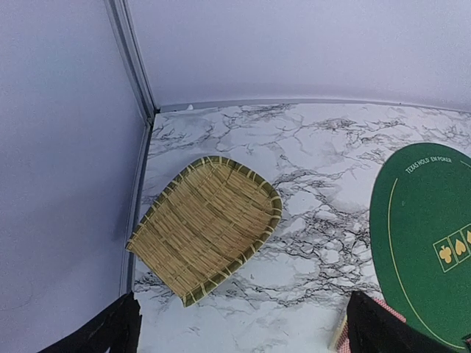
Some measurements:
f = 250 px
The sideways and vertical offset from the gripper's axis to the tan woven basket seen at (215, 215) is 3.9 cm to the left and 11.5 cm down.
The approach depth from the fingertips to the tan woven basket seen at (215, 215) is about 25.6 cm.
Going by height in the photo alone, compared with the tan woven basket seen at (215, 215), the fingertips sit lower.
